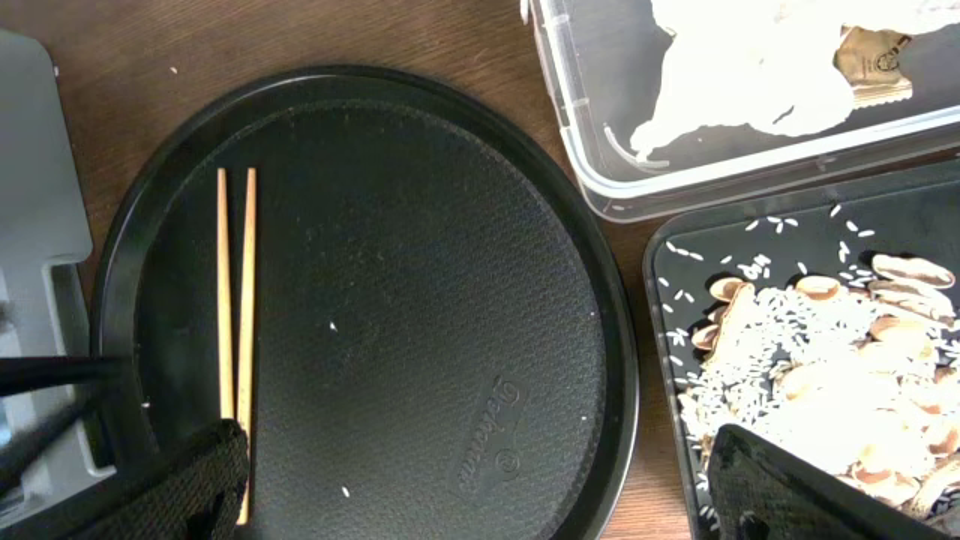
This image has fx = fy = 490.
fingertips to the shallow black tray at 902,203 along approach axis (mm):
155
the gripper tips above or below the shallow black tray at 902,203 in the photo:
below
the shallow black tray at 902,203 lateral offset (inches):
right: 8
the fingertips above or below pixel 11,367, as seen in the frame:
below
